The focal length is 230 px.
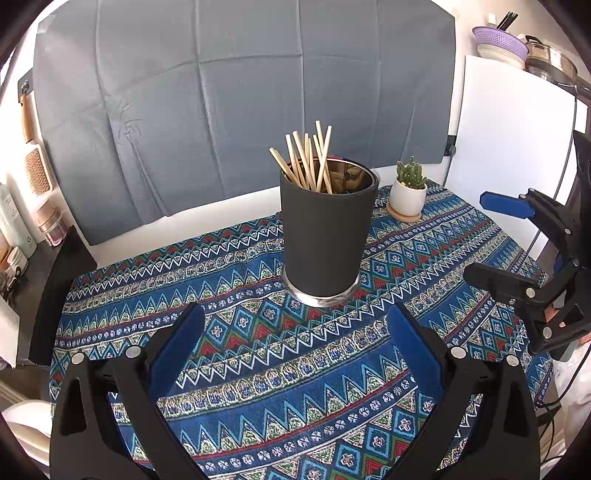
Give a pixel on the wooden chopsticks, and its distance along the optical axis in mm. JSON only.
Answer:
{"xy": [308, 159], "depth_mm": 255}

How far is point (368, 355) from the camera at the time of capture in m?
0.24

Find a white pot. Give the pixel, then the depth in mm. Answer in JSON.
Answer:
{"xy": [408, 192], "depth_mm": 403}

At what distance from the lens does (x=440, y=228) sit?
16.54 inches

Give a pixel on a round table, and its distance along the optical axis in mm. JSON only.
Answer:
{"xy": [480, 236], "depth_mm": 397}

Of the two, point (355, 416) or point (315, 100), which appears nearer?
point (355, 416)

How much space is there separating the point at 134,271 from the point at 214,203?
0.24m

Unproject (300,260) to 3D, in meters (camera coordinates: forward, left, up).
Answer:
(0.266, -0.006, -0.023)

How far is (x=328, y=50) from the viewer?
1.177 feet

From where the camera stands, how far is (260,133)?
0.43 m

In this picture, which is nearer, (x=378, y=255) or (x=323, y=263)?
(x=323, y=263)

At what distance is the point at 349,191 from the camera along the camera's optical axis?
290mm

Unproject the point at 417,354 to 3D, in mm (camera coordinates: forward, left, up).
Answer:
(75, -51, -47)

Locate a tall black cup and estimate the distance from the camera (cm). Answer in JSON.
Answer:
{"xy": [327, 236], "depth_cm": 22.7}

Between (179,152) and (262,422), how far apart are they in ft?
1.53

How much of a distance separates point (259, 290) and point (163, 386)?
0.849 ft

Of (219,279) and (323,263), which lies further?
(219,279)

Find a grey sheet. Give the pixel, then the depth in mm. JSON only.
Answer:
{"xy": [240, 92], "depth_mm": 365}

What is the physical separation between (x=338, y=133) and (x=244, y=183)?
0.26 meters

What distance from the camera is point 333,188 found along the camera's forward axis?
0.949 ft

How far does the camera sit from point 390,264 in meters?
0.35

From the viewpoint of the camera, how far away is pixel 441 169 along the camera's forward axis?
0.74 metres
